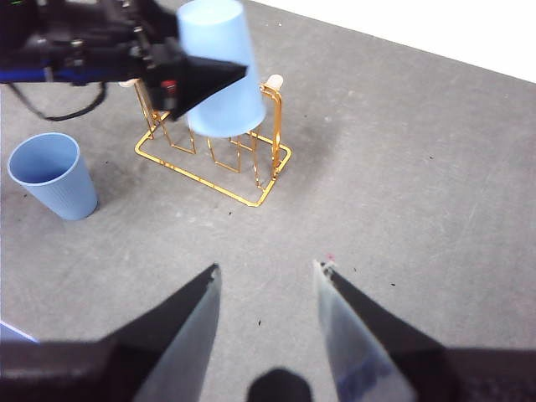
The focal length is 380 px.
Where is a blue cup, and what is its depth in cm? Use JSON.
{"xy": [47, 165], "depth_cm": 50.9}
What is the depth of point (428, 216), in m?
0.568
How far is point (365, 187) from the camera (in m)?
0.592
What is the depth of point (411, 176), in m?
0.608
